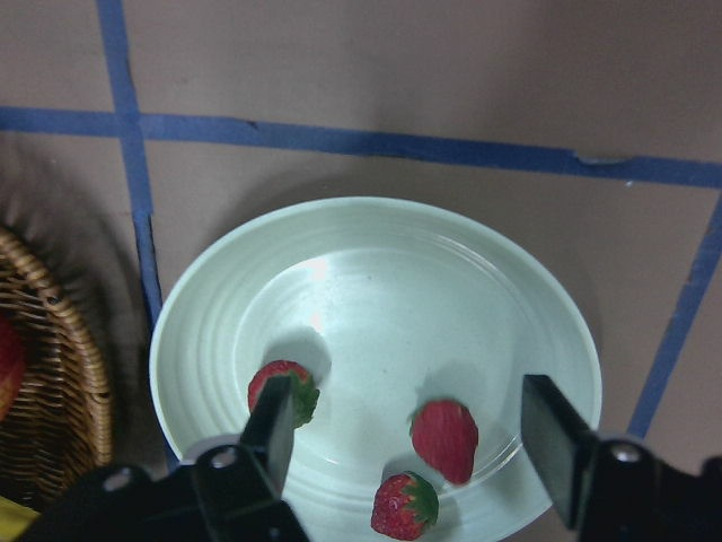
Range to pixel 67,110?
About 0.209 m from the camera.

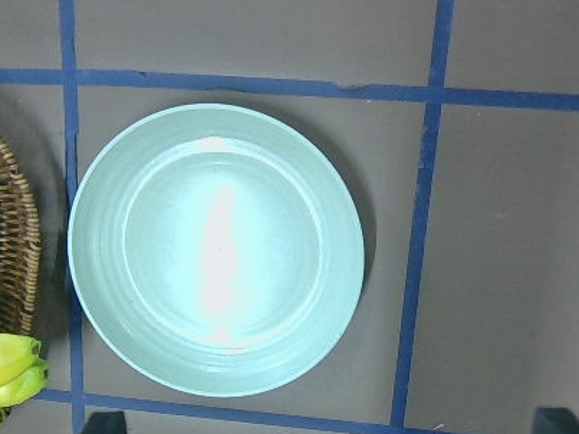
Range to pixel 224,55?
About 0.436 m from the camera.

